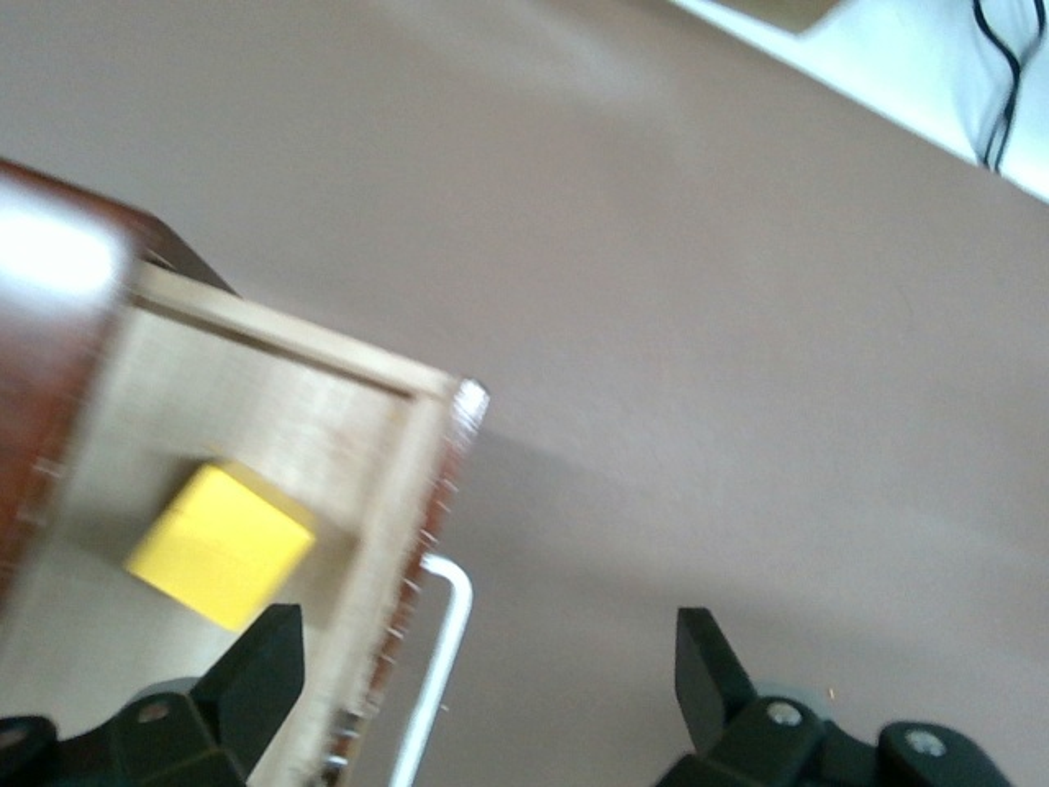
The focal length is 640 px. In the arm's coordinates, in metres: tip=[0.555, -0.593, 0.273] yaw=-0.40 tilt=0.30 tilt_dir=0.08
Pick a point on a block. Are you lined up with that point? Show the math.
Block: at (231, 540)
Going straight down, the gripper lands at: (408, 513)
Error right in the picture ≈ -0.083 m
Error up in the picture ≈ 0.012 m (measured in the arm's xy plane; from this camera angle, the point appears below the landing spot)
Picture right, in the arm's axes = (cos(yaw), sin(yaw)) = (cos(-0.40), sin(-0.40)) = (0.921, -0.389)
Picture up, in the arm's axes = (-sin(yaw), cos(yaw)) = (0.389, 0.921)
Move = error right × picture right + error up × picture up = -0.083 × (0.921, -0.389) + 0.012 × (0.389, 0.921) = (-0.072, 0.043) m
Goal = tip + move = (0.555, -0.593) + (-0.072, 0.043) = (0.483, -0.550) m
Distance to move = √((-0.072)² + 0.043²) = 0.084 m
Lined up (within 0.02 m)? 0.084 ≥ 0.02, so no
